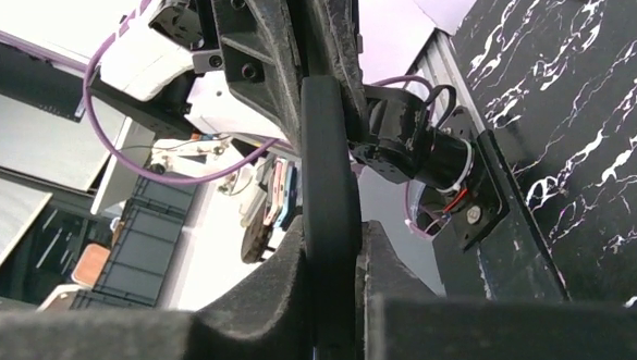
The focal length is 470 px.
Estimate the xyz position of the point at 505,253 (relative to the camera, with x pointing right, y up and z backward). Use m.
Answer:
(0.171, -0.068, -0.417)

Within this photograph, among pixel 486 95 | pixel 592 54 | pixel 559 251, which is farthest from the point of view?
pixel 486 95

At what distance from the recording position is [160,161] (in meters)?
1.462

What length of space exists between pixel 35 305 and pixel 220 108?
260.9 centimetres

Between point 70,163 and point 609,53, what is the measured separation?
3159 mm

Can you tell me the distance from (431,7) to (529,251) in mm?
469

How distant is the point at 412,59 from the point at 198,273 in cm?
195.4

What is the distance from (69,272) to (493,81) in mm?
2792

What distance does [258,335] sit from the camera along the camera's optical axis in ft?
0.139

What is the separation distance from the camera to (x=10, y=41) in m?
0.745

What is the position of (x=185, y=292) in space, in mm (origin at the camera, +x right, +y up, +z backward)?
(-648, -552, -2409)

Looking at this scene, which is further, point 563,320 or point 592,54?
point 592,54

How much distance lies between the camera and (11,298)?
2601 millimetres

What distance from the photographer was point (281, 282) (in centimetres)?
9.2

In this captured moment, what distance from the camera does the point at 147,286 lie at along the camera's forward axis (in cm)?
247.5

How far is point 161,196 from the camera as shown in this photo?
2.833 meters

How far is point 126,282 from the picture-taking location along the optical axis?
2.448 metres

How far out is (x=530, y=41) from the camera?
1.624ft

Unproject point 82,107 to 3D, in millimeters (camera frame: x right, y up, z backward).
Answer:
(-453, 141, -955)

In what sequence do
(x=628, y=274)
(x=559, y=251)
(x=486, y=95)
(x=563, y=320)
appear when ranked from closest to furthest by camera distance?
1. (x=563, y=320)
2. (x=628, y=274)
3. (x=559, y=251)
4. (x=486, y=95)

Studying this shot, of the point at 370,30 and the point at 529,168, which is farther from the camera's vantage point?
the point at 370,30

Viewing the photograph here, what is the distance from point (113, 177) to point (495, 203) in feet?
2.735
